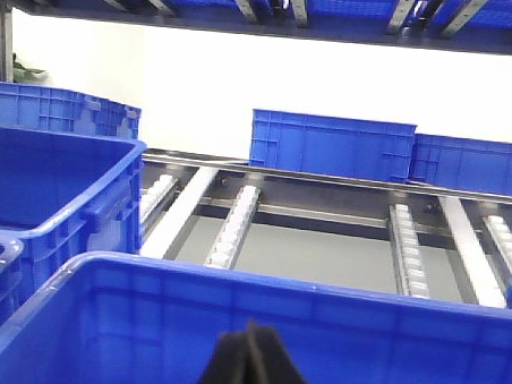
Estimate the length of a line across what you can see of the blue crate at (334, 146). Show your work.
Real size ≈ 42.1 cm
Edges: (252, 138), (410, 154)
Apparent size = √((410 − 252)² + (154 − 138)²) = 159 px
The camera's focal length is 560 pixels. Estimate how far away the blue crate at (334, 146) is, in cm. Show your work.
Distance = focal length × real size ÷ apparent size = 560 × 42.1 ÷ 159 = 148.3 cm
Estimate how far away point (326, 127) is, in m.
1.50
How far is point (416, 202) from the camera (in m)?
1.12
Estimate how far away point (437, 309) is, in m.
0.46
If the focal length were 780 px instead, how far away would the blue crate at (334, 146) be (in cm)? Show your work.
Distance = focal length × real size ÷ apparent size = 780 × 42.1 ÷ 159 = 206.5 cm
